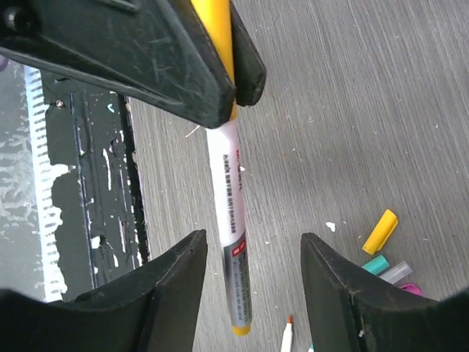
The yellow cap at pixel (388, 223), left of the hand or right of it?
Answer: right
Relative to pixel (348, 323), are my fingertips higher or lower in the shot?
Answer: Higher
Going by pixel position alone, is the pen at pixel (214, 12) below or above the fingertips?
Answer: Above
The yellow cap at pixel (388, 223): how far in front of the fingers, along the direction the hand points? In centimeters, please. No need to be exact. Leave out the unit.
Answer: 8
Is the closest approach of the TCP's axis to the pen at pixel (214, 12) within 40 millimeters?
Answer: Nope
